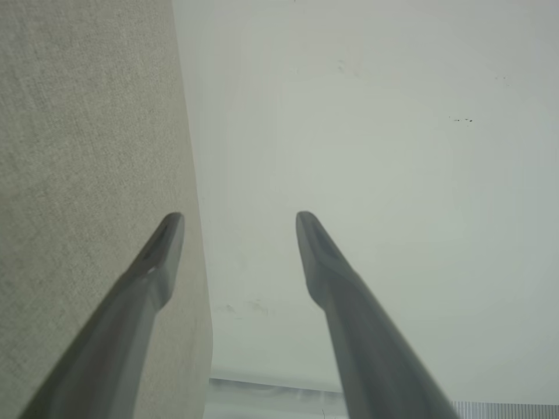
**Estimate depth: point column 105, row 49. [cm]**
16.9

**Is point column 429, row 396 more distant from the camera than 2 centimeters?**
Yes

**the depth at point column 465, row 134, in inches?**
23.5

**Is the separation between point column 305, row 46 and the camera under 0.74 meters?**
Yes

